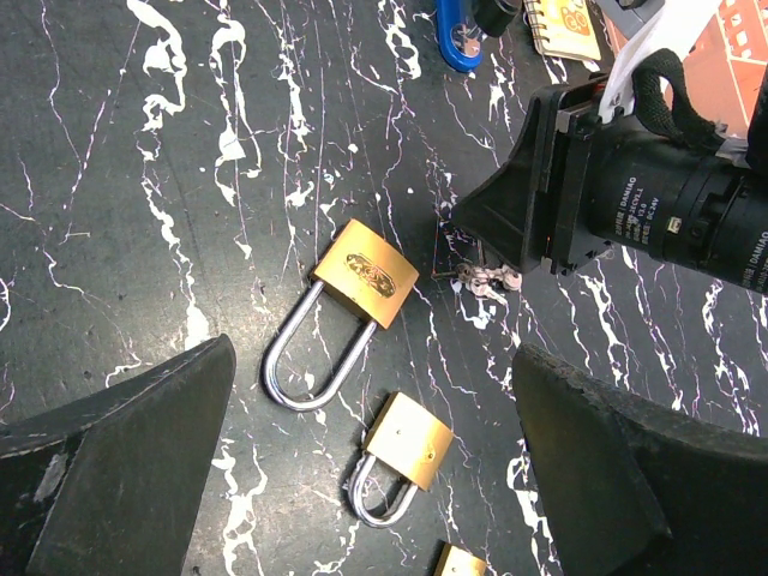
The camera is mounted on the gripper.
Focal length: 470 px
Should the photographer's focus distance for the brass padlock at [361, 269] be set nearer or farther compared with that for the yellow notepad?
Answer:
nearer
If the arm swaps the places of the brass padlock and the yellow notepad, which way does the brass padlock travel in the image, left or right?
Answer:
right
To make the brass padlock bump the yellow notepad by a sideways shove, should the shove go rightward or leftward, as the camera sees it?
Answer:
rightward
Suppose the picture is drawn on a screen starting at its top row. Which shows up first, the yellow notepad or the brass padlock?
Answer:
the yellow notepad
